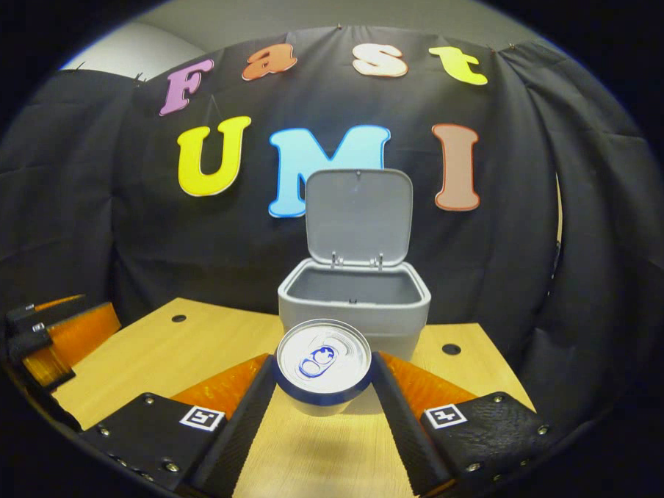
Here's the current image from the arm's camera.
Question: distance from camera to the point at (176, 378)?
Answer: 332 millimeters

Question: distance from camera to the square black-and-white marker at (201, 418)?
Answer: 54 millimeters

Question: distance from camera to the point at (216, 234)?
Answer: 695 millimeters

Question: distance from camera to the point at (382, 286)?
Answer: 444 millimeters

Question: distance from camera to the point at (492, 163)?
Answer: 556 millimeters

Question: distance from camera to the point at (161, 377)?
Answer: 321 millimeters

